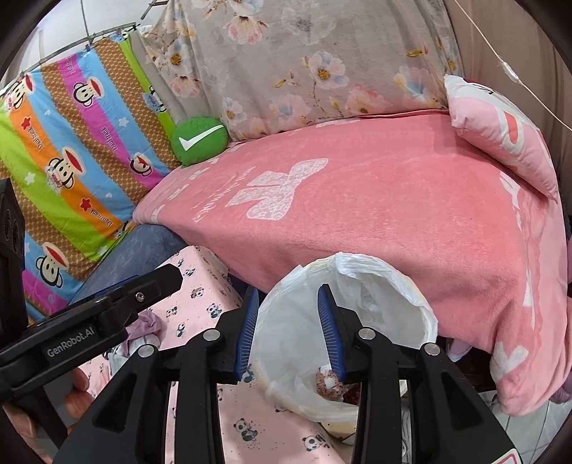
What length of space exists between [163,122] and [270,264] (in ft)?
3.807

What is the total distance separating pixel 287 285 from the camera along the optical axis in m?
0.347

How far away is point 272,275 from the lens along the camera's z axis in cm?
51.1

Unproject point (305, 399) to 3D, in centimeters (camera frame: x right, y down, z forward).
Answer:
(2.2, 19.6, 22.2)

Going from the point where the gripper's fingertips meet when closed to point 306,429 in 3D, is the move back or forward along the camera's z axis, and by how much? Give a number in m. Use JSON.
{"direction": "forward", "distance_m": 0.061}

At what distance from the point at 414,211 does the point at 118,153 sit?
4.142 ft

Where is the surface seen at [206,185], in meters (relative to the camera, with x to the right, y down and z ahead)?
(-0.312, -0.210, 0.795)

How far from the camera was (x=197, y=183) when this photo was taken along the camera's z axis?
0.852 meters

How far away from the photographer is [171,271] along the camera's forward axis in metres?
0.127

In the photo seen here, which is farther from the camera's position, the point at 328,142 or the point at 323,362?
the point at 328,142

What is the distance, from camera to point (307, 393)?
24.7 centimetres

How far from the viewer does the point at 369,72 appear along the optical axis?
0.590 m

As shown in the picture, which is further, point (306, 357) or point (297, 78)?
point (297, 78)

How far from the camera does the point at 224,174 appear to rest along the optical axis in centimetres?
80.7

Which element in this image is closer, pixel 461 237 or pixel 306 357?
pixel 461 237

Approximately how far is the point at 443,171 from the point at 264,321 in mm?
450

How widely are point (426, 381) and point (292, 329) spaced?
34.3cm

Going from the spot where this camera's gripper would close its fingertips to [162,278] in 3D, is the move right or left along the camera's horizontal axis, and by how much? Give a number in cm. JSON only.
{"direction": "left", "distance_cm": 7.8}

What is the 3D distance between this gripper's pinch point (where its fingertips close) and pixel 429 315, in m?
0.202

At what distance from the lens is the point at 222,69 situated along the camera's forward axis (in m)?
0.807

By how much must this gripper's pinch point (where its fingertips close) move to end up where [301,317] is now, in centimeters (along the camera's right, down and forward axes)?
(2.4, 10.3, 25.9)

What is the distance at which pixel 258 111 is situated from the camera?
0.970 m

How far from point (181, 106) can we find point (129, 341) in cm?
128.8

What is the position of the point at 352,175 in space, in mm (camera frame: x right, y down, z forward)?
(148, -147, 473)

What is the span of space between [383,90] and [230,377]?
2.956 feet

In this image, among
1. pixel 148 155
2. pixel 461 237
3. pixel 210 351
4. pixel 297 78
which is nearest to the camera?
pixel 210 351

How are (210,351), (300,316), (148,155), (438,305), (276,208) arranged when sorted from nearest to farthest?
(210,351) → (438,305) → (300,316) → (276,208) → (148,155)
